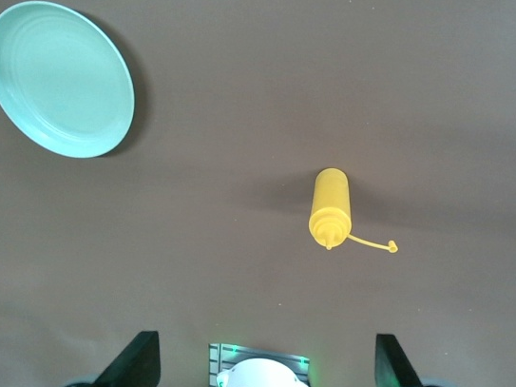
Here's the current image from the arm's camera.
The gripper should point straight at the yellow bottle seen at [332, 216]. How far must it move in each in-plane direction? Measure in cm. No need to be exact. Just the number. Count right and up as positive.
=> [5, 2]
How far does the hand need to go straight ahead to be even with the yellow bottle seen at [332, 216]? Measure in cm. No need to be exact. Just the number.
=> 25
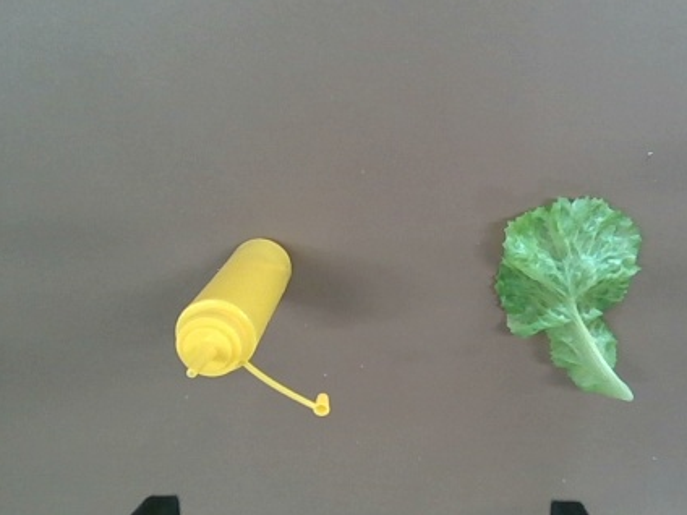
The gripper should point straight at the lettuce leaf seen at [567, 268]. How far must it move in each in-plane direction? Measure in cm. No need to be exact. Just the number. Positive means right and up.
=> [13, 4]
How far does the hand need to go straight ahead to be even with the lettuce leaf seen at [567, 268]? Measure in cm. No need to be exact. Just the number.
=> 33
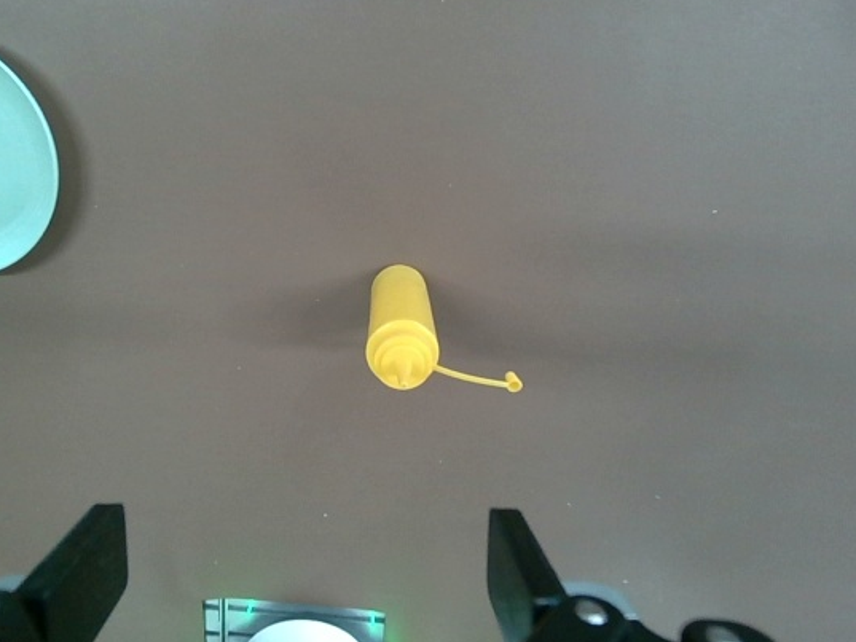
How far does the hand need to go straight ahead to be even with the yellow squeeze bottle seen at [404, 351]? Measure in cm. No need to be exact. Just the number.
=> 23
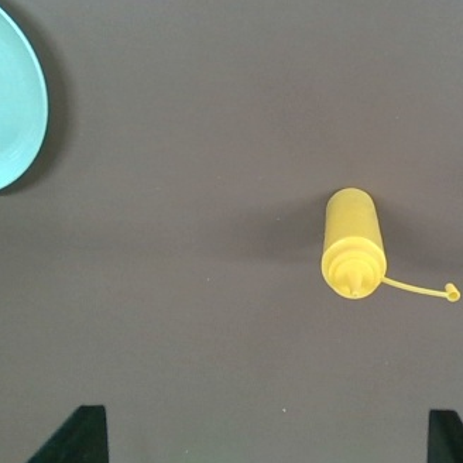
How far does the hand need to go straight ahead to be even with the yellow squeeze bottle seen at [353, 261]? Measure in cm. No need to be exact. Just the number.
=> 23
